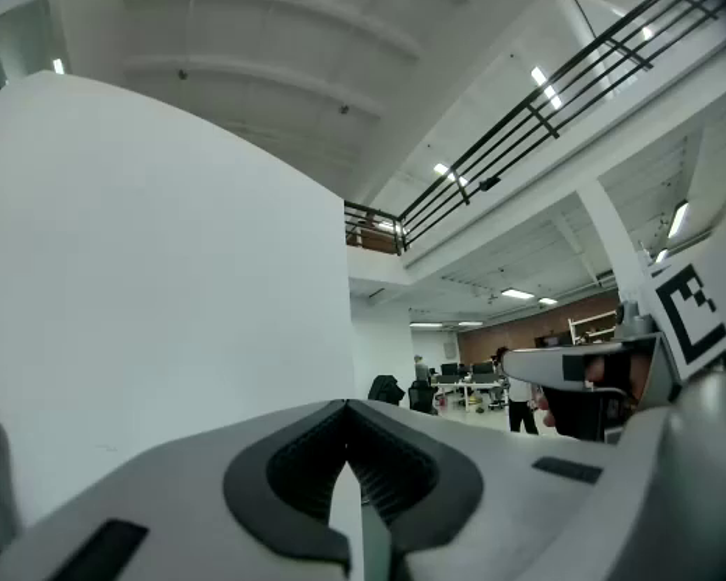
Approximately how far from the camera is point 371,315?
13.925ft

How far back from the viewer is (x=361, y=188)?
194.98 inches

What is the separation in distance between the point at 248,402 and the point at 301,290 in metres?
0.41

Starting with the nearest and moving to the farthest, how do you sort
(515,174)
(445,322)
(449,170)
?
1. (515,174)
2. (449,170)
3. (445,322)

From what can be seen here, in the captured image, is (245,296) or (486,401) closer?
(245,296)

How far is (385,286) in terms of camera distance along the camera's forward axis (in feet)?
10.30

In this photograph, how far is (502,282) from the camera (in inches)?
159.91

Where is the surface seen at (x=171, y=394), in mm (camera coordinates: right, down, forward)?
(-526, 286, 410)

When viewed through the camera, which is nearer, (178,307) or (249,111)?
(178,307)

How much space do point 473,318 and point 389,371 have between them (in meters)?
4.00

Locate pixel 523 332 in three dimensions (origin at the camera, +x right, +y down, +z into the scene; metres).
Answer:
(5.284, 1.321, 5.999)

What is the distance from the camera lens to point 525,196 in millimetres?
1707

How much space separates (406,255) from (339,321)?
257.4 cm

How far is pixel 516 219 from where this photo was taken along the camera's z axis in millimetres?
1801

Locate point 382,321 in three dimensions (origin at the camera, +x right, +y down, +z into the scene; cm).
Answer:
(41.1, 64.0, 434.4)

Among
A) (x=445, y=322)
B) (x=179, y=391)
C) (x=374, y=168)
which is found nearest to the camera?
(x=179, y=391)

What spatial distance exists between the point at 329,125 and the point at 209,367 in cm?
519.6

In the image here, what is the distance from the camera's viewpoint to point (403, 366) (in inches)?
167.37

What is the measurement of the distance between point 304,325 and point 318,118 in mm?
4943

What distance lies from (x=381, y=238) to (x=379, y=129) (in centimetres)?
276.0

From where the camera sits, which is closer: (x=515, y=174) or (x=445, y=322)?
(x=515, y=174)

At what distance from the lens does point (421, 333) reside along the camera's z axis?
639.6cm

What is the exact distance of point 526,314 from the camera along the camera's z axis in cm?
582.7
